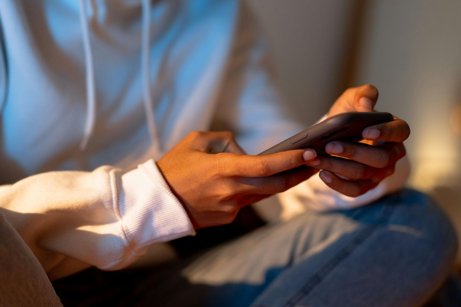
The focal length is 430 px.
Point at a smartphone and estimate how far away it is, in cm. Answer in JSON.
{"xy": [332, 131], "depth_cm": 37.6}
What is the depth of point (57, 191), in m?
0.44
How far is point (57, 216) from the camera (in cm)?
43.4
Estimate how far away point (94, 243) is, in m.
0.45
